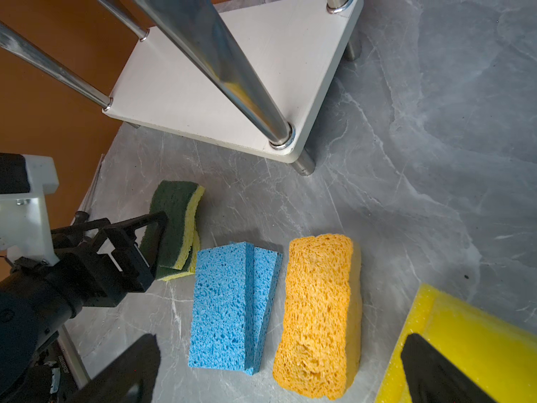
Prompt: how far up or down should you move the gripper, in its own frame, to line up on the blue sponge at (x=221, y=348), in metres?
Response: 0.148 metres down

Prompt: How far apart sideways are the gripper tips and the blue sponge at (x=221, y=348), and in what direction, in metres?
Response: 0.063 metres left

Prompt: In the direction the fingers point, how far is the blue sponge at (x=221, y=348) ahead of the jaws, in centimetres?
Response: about 10.2 centimetres

